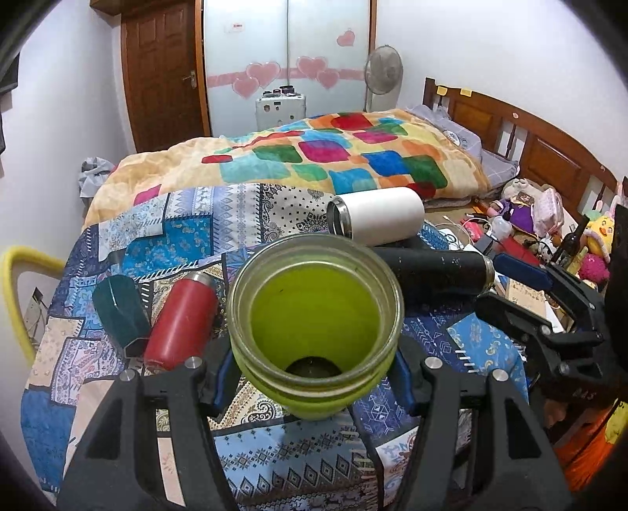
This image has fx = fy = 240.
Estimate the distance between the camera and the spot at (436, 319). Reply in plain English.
Around 264 mm.
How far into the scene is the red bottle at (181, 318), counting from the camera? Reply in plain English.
Looks like 206 mm.
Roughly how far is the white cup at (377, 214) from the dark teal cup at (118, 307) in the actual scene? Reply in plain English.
Somewhere around 348 mm.
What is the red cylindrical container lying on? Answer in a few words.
A blue patterned patchwork cloth
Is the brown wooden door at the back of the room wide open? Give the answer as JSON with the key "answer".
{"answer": "no"}
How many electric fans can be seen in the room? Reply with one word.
One
